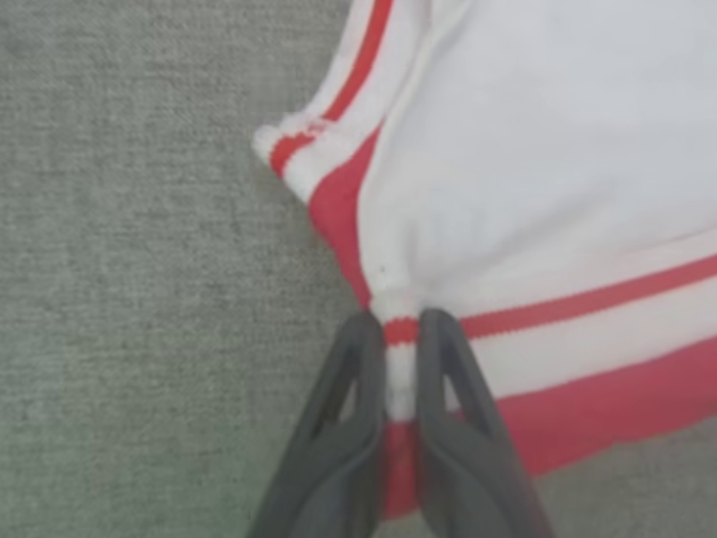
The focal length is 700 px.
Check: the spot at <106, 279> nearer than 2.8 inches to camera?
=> no
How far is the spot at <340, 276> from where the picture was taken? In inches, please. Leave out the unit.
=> 5.2
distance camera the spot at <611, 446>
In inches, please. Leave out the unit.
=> 5.4
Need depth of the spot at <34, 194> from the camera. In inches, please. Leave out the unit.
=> 5.1
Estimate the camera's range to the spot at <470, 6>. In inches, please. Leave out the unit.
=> 4.8
